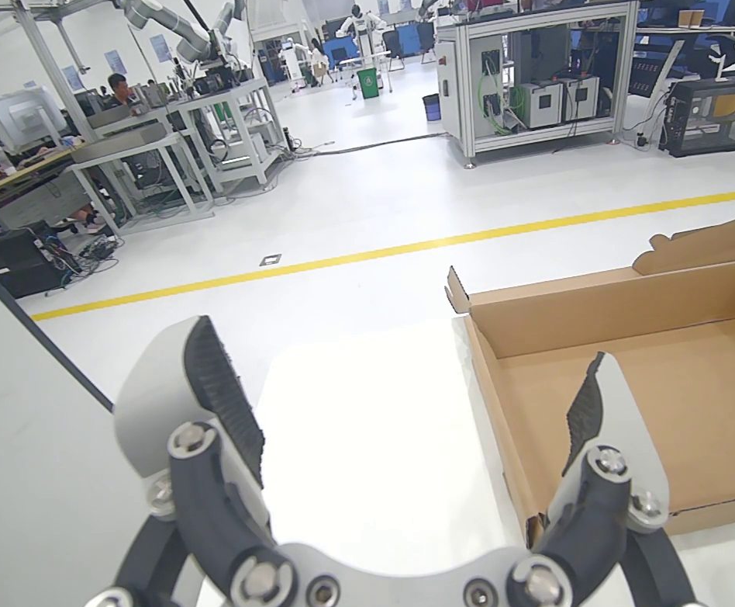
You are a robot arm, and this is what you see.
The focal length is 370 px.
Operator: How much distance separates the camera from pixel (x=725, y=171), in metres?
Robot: About 2.063 metres.
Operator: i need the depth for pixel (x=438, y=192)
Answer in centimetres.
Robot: About 265.7 centimetres.
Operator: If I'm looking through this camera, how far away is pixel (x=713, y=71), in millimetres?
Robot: About 2514 millimetres.
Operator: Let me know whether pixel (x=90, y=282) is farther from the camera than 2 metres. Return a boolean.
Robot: True
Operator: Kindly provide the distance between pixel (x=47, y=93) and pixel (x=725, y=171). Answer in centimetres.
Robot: About 537.1 centimetres.
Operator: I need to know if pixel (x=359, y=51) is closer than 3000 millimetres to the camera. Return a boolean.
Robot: False
